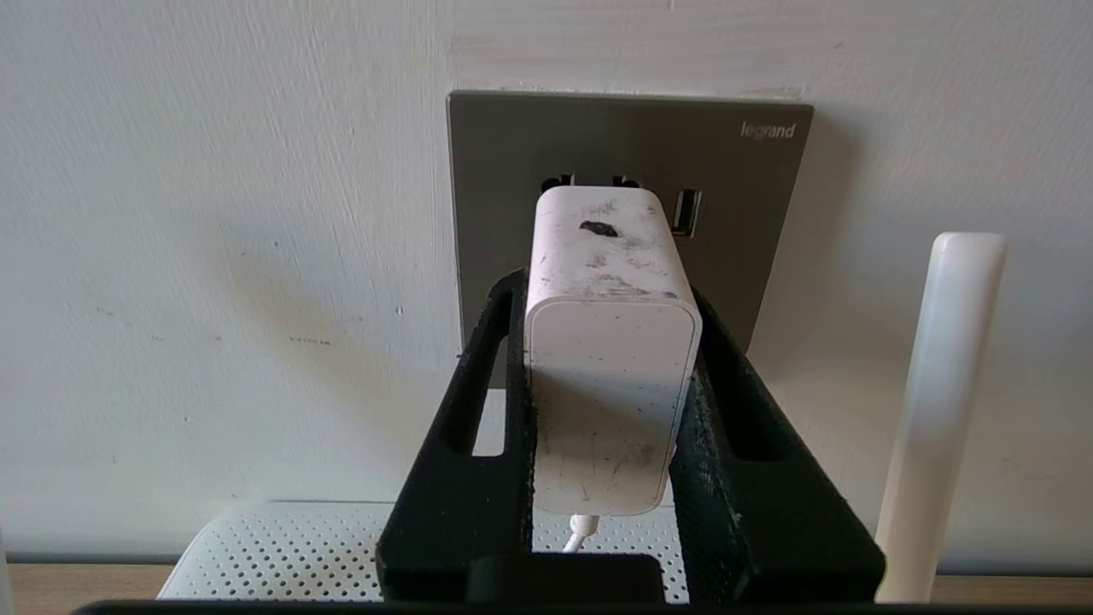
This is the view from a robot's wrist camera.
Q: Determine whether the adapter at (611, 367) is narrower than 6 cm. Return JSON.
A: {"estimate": true}
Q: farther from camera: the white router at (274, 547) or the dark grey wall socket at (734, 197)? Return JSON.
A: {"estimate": "white router"}
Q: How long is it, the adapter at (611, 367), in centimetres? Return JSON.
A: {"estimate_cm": 7.1}
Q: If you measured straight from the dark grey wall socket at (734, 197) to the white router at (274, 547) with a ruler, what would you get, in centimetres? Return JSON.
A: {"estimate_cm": 19.3}
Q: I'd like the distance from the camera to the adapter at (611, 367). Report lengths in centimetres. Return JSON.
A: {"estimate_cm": 9.7}
